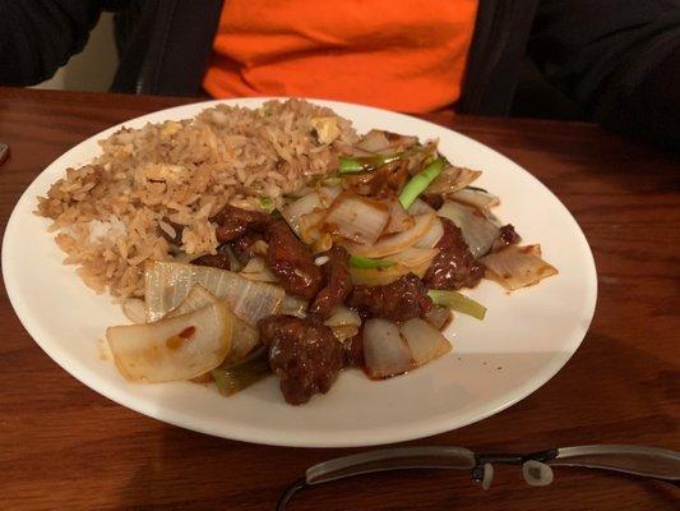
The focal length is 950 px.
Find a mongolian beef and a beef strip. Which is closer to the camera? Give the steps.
Mongolian beef: pixel (292, 256), depth ≈ 42.5 cm
Beef strip: pixel (301, 355), depth ≈ 38.0 cm
Depths: 38.0 < 42.5
Closer: beef strip
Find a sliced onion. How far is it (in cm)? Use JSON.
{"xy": [214, 282], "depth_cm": 41.3}
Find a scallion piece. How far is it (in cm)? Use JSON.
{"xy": [457, 303], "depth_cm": 43.4}
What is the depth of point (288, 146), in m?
0.494
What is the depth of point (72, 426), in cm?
37.4
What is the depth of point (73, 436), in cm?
37.0
